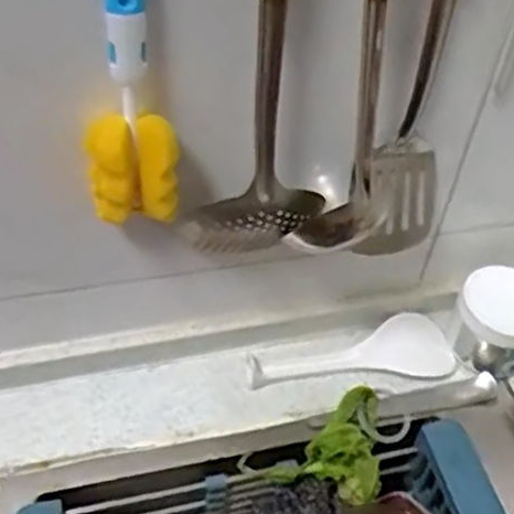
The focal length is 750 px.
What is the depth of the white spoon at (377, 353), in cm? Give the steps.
Opposite edges: (247, 357), (451, 346)
Real size across the view ≈ 18.9 cm
Size in pixels = √((451 − 247)² + (357 − 346)²) = 204 px
Distance = focal length × real size / size in pixels = 750 × 18.9 / 204 = 69.5 cm
